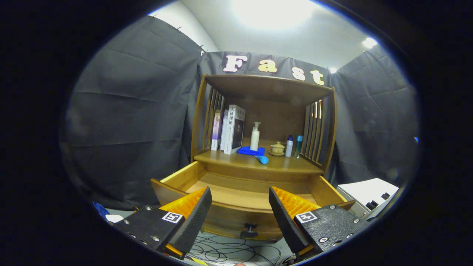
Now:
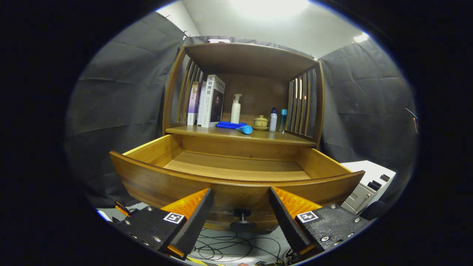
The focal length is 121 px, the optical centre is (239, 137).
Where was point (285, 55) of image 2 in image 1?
[300, 86]
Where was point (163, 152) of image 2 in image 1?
[192, 175]
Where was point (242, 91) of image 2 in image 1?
[261, 117]
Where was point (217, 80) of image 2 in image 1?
[238, 109]
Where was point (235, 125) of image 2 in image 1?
[254, 152]
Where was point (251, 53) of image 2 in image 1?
[268, 84]
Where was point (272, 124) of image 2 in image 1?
[287, 151]
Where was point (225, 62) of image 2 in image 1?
[245, 91]
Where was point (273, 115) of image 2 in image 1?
[289, 142]
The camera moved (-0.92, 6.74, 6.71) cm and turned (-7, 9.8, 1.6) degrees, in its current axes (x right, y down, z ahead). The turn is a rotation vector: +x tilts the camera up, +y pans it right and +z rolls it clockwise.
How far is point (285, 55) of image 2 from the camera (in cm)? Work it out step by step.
Same point in image 1: (300, 86)
Lens distortion: too large to triangulate
Depth ~ 33.0 cm
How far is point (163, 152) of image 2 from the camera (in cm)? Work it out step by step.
Same point in image 1: (192, 175)
Lens distortion: too large to triangulate
Depth ~ 30.4 cm
